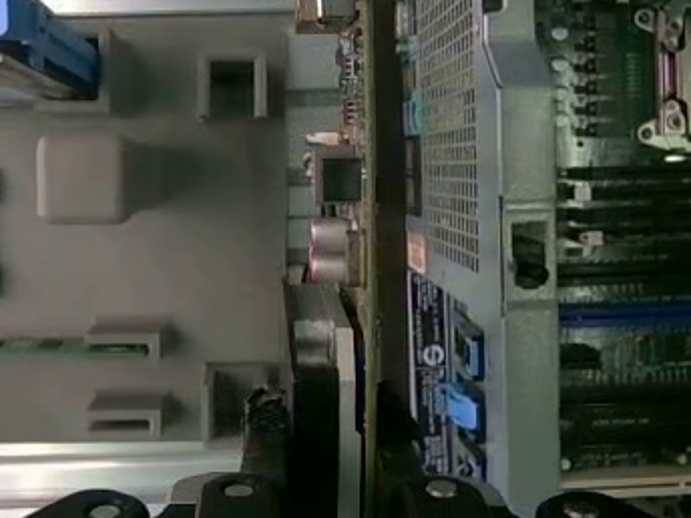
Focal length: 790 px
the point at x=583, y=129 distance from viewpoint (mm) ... 389
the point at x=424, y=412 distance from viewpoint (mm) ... 400
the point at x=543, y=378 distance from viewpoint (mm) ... 243
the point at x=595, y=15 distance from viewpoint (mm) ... 378
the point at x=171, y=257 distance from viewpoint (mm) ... 391
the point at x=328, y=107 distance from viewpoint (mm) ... 396
